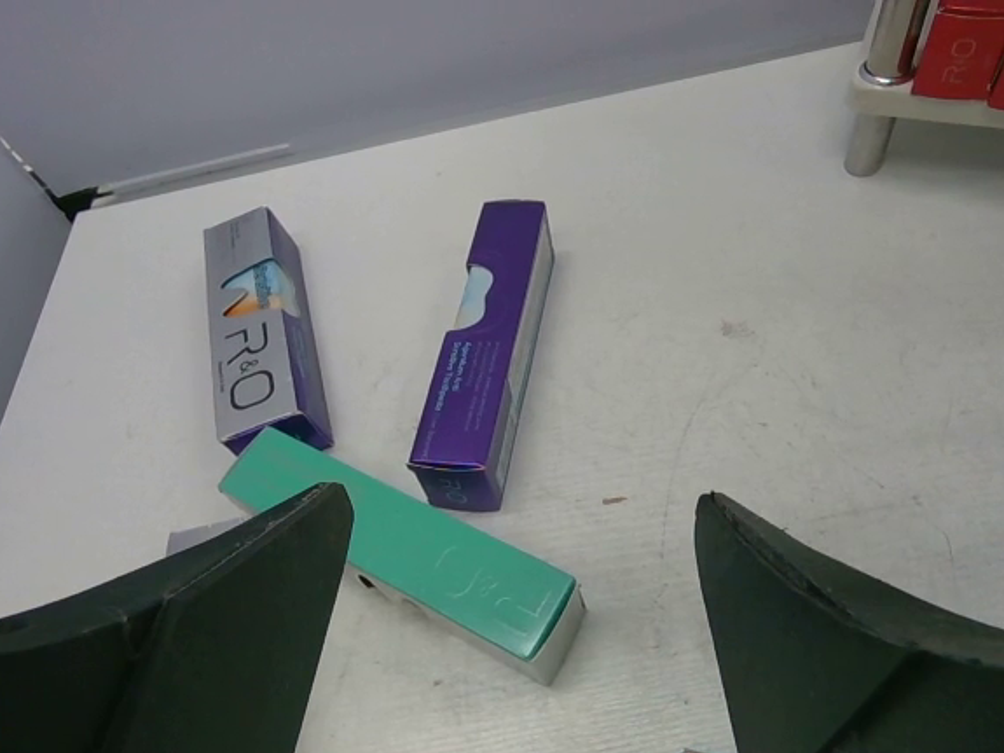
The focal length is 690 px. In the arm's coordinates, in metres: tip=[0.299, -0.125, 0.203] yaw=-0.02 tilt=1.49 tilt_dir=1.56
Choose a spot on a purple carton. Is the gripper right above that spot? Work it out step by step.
Purple carton: pixel (486, 350)
Where the gripper would land: (594, 706)
Gap right in the picture ≈ -0.047 m
Gap up in the picture ≈ 0.166 m
Picture right, in the arm's axes = (cos(yaw), sin(yaw)) = (cos(-0.02), sin(-0.02)) = (1.000, -0.020)
Picture up, in the arm's axes = (-sin(yaw), cos(yaw)) = (0.020, 1.000)
Move = gap right * picture right + gap up * picture up = -0.047 * (1.000, -0.020) + 0.166 * (0.020, 1.000) = (-0.044, 0.167) m
Goal = tip + move = (0.299, -0.125) + (-0.044, 0.167) = (0.255, 0.042) m
Length of the move = sqrt((-0.044)^2 + 0.167^2) = 0.173 m
Lined up (within 0.02 m)? 0.173 >= 0.02, so no
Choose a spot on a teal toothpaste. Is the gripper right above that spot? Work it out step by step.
Teal toothpaste: pixel (407, 559)
Where the gripper would land: (594, 706)
Gap right in the picture ≈ -0.076 m
Gap up in the picture ≈ 0.051 m
Picture right, in the arm's axes = (cos(yaw), sin(yaw)) = (cos(-0.02), sin(-0.02)) = (1.000, -0.020)
Picture up, in the arm's axes = (-sin(yaw), cos(yaw)) = (0.020, 1.000)
Move = gap right * picture right + gap up * picture up = -0.076 * (1.000, -0.020) + 0.051 * (0.020, 1.000) = (-0.075, 0.053) m
Goal = tip + move = (0.299, -0.125) + (-0.075, 0.053) = (0.224, -0.072) m
Length of the move = sqrt((-0.075)^2 + 0.053^2) = 0.092 m
Lined up (within 0.02 m)? 0.092 >= 0.02, so no
